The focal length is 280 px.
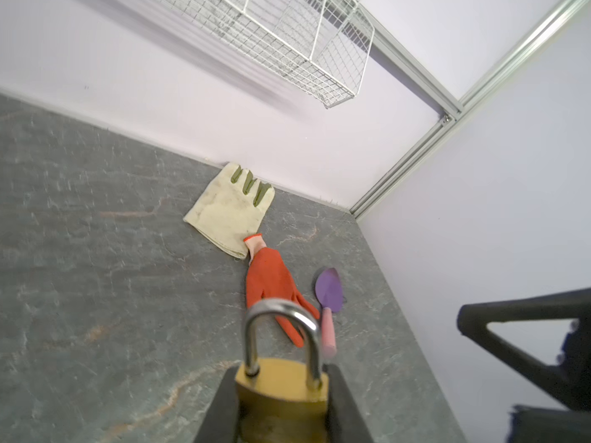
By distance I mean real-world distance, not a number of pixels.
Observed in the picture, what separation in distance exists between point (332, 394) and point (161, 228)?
441 mm

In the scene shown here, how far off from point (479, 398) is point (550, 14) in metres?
0.813

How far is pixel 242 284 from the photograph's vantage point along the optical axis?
48.5 centimetres

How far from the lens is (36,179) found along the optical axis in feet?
1.216

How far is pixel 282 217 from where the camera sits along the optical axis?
684 millimetres

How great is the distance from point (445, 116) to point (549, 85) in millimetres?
206

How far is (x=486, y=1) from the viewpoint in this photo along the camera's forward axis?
1.979ft

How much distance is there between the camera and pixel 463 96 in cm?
77.3

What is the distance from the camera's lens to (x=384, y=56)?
0.604m

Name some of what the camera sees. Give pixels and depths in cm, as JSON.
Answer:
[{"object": "brass padlock", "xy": [283, 397], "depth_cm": 7.1}]

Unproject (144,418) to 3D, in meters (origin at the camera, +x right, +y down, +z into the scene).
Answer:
(-0.164, 0.198, 0.292)

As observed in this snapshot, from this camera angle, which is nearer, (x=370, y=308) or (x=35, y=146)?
(x=35, y=146)

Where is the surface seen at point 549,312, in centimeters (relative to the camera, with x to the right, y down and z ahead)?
(13.1, 4.5, 15.6)

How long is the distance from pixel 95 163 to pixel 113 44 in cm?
19.0

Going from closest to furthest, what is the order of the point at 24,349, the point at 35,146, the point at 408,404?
the point at 24,349 < the point at 35,146 < the point at 408,404

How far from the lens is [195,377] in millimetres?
347

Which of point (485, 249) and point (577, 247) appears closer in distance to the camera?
point (577, 247)

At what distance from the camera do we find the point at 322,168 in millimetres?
813
